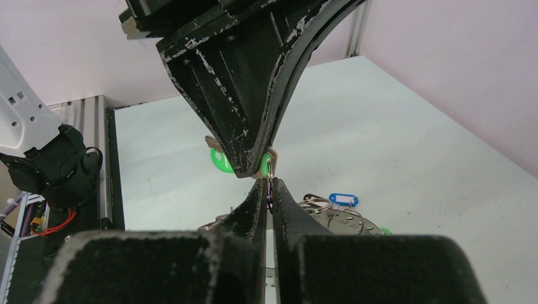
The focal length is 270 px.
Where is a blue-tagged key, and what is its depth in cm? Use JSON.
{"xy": [341, 199], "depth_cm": 46.2}
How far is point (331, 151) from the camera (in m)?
0.547
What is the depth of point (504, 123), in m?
0.533
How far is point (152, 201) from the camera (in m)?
0.458
